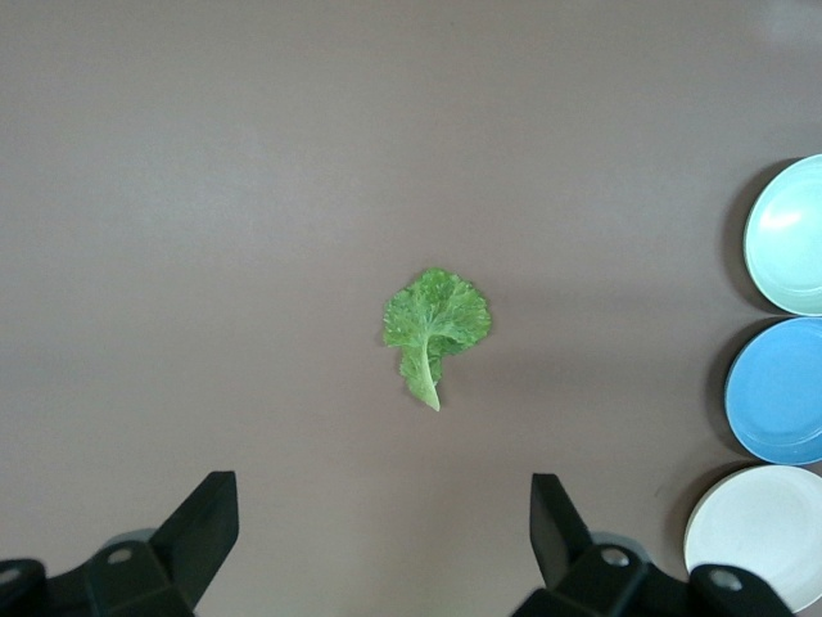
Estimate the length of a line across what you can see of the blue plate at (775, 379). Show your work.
Physical size ≈ 18.6 cm
Edge pixels: (773, 325), (773, 462)
Size in the image = 462 - 325 = 137 px
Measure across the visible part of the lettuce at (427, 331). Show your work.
Physical size ≈ 14.2 cm
Edge pixels: (401, 374), (462, 278)
Size in the image = sqrt((462 - 401)^2 + (374 - 278)^2) = 114 px
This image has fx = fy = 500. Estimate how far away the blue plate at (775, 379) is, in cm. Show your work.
Distance from the camera = focal length * physical size / size in the image = 500 * 18.6 / 137 = 67.9 cm
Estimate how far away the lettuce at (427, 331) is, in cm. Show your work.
Distance from the camera = focal length * physical size / size in the image = 500 * 14.2 / 114 = 62.3 cm
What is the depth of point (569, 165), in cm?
60.6
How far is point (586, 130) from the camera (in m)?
0.600
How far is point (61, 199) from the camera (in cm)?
58.7
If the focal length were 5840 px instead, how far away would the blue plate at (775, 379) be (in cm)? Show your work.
Distance from the camera = focal length * physical size / size in the image = 5840 * 18.6 / 137 = 792.9 cm
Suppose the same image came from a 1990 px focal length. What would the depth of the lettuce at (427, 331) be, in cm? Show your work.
Distance from the camera = focal length * physical size / size in the image = 1990 * 14.2 / 114 = 247.9 cm
